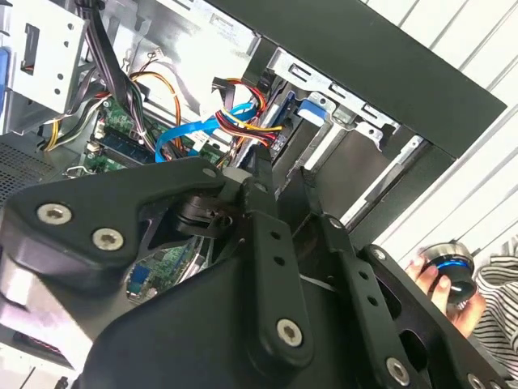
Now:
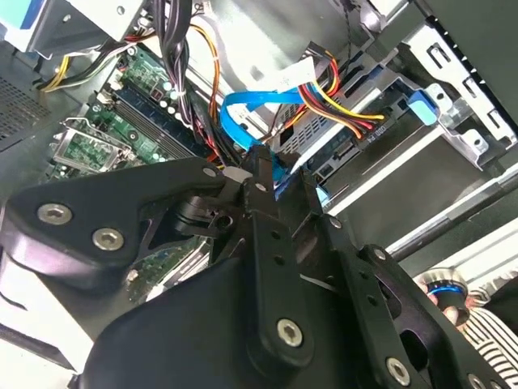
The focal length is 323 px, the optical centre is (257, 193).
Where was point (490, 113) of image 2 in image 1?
[364, 108]
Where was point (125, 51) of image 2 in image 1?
[101, 105]
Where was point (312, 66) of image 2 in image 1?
[219, 96]
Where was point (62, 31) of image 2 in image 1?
[29, 111]
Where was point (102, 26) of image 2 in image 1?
[47, 105]
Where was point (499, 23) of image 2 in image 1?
[334, 39]
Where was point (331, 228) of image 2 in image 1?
on the gripper
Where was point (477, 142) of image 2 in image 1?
[371, 131]
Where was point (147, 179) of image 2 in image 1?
on the gripper
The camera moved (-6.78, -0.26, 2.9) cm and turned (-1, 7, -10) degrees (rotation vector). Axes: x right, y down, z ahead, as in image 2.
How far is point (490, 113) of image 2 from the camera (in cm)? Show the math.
In image 1: (364, 108)
Lens distortion: small
With the camera's turn undone = (364, 108) rotated by (1, -7, 10) degrees = (335, 121)
Disparity in x = 335 - 490 = -155 px
Pixels from centre = 335 - 257 = 78 px
Depth = (focal length · move right - pixels from centre · move ahead) / disparity = (323 · (-6.78) - 78 · 2.9) / (-155) = (-2189.94 - 226.2) / (-155) = -2416.14 / (-155) = 15.6 cm
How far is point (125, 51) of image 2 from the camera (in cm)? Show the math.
In image 1: (101, 105)
Lens distortion: small
With the camera's turn undone = (101, 105) rotated by (1, -7, 10) degrees = (68, 61)
Disparity in x = 68 - 125 = -57 px
Pixels from centre = 68 - 257 = -189 px
Depth = (focal length · move right - pixels from centre · move ahead) / disparity = (323 · (-6.78) - (-189) · 2.9) / (-57) = (-2189.94 - (-548.1)) / (-57) = -1641.84 / (-57) = 28.8 cm
